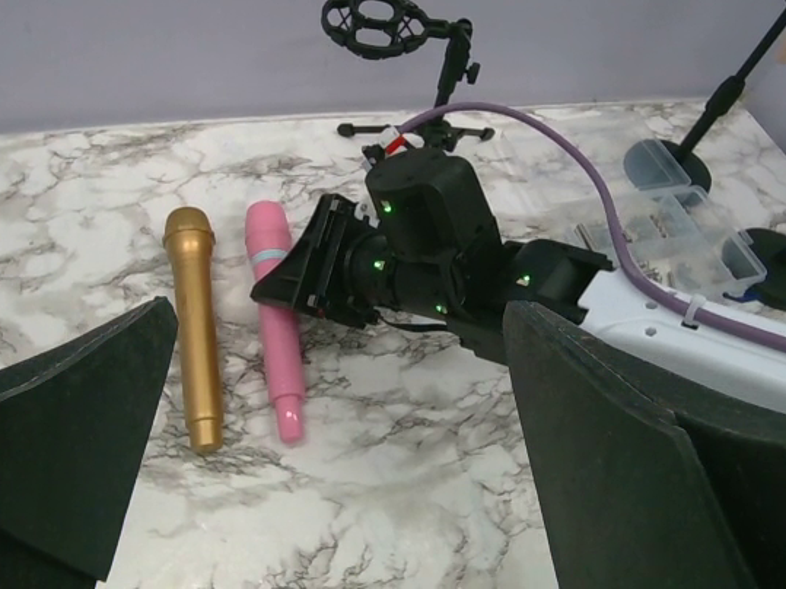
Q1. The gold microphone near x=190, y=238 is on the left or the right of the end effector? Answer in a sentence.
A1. The side of the gripper that the gold microphone near x=190, y=238 is on is the left.

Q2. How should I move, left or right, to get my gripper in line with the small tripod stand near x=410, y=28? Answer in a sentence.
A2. The small tripod stand near x=410, y=28 is positioned to the gripper's right.

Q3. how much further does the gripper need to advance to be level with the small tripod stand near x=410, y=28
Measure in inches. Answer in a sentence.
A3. Depth-wise, along the approach, the small tripod stand near x=410, y=28 lies in front of the fingers by 16 inches.

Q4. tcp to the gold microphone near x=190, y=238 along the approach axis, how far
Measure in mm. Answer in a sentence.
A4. Along the tool axis, the gold microphone near x=190, y=238 sits beyond the tool tip by 269 millimeters.

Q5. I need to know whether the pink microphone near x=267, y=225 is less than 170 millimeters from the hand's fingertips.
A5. No.

